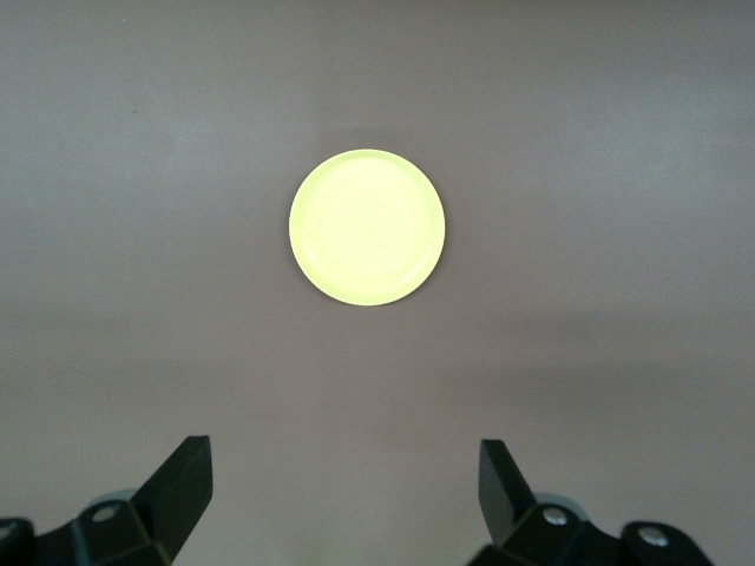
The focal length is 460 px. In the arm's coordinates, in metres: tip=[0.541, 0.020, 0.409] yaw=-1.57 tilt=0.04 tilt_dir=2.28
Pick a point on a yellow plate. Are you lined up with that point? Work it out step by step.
Yellow plate: pixel (366, 223)
Where the gripper would land: (377, 288)
Offset right in the picture ~ -0.013 m
Offset up in the picture ~ 0.079 m
Picture right, in the arm's axes = (cos(yaw), sin(yaw)) = (cos(-1.57), sin(-1.57)) = (0.001, -1.000)
Picture up, in the arm's axes = (-sin(yaw), cos(yaw)) = (1.000, 0.001)
Move = offset right * picture right + offset up * picture up = -0.013 * (0.001, -1.000) + 0.079 * (1.000, 0.001) = (0.079, 0.013) m
Target = tip + move = (0.541, 0.020) + (0.079, 0.013) = (0.620, 0.033) m
Length of the move = sqrt(0.079**2 + 0.013**2) = 0.080 m
Lined up (within 0.02 m)? 0.080 >= 0.02, so no
